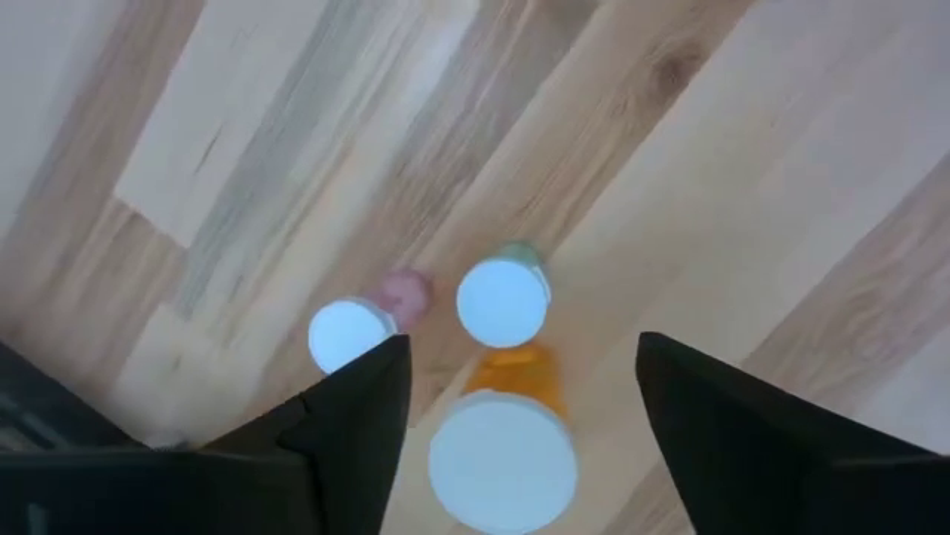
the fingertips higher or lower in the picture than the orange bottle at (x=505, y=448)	higher
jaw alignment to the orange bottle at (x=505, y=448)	left by 0.00 m, down by 0.04 m
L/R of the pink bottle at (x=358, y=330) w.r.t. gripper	left
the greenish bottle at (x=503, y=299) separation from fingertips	0.03 m
